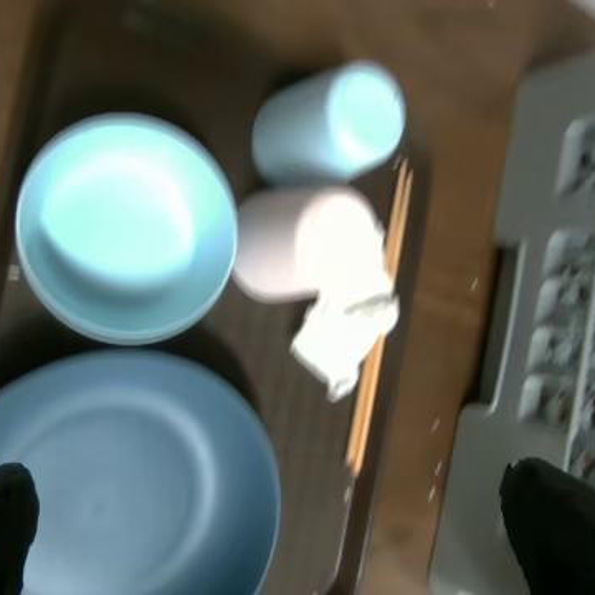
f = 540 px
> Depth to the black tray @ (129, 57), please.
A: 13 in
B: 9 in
A
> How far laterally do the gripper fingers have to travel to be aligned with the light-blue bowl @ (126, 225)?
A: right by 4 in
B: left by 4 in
B
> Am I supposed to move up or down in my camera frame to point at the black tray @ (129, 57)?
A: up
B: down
A
